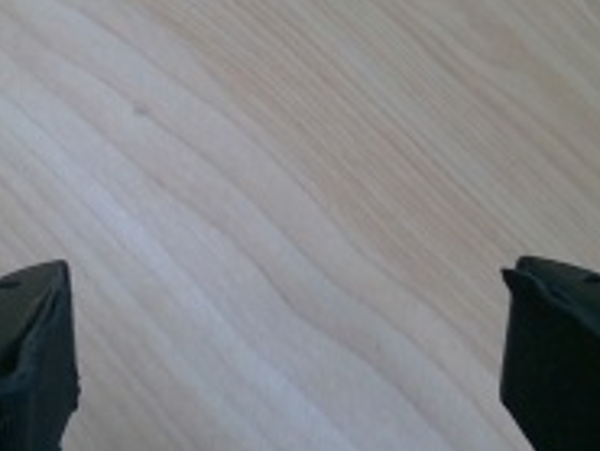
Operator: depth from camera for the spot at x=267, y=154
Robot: 20.4 centimeters
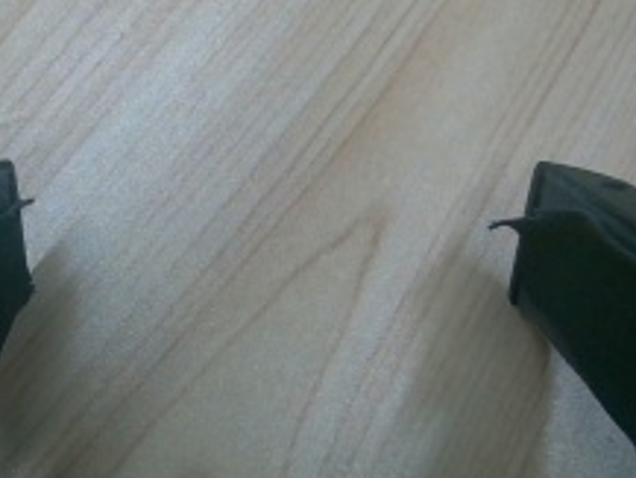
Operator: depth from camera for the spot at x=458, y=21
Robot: 13.0 centimeters
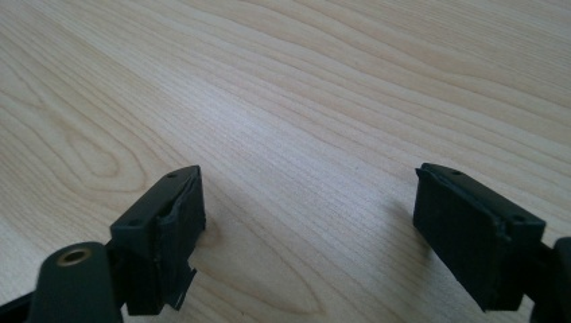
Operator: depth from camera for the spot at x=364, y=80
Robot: 13.8 centimeters
